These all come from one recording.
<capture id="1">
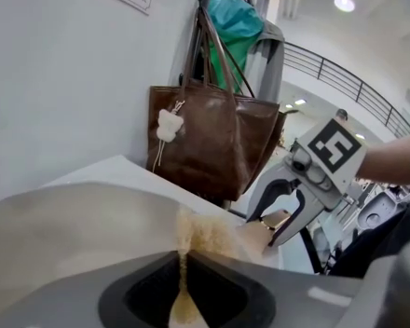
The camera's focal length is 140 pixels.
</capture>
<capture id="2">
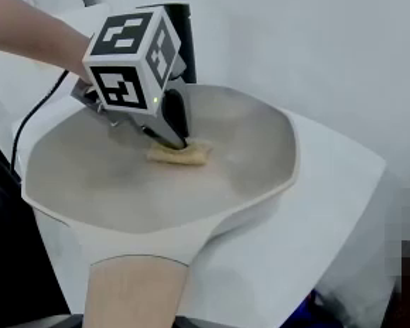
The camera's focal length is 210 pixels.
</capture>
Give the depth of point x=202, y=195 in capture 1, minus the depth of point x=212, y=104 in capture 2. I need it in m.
0.101 metres
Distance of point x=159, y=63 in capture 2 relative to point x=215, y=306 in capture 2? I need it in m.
about 0.223 metres
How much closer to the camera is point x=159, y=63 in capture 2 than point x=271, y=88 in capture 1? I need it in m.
0.328 metres
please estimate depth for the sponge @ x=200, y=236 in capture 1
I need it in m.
about 0.111 metres
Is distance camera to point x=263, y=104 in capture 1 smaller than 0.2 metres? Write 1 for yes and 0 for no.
0
